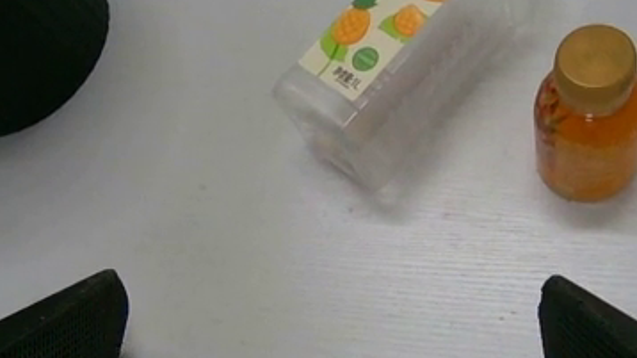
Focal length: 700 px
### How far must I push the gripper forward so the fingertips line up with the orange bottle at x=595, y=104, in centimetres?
Around 18 centimetres

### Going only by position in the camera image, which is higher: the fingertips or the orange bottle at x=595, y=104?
The orange bottle at x=595, y=104

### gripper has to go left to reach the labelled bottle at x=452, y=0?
No

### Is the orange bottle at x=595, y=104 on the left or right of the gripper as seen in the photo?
Right

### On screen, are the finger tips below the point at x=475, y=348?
No

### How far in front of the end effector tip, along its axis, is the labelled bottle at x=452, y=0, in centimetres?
Around 28 centimetres

